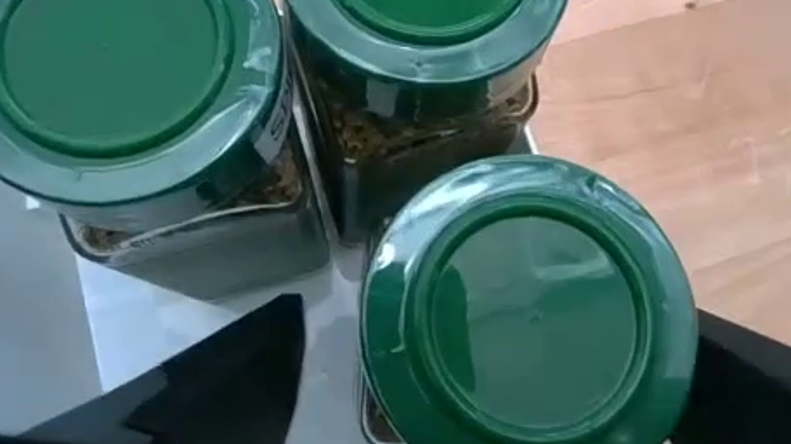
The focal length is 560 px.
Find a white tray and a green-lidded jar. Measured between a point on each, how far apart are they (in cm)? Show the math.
White tray: at (85, 319), depth ~ 16.8 cm
Green-lidded jar: at (529, 313), depth ~ 7.2 cm
Gap in the image plane ~ 11.4 cm
Depth gap = 16.8 - 7.2 = 9.6 cm
Straight-line distance = sqrt(gap in the image plane**2 + depth gap**2) = sqrt(11.4**2 + 9.6**2) = 14.9 cm
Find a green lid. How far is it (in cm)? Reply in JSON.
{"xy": [113, 70], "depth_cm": 7.4}
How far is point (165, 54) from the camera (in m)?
0.07
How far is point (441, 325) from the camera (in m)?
0.07
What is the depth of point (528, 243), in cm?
7.4
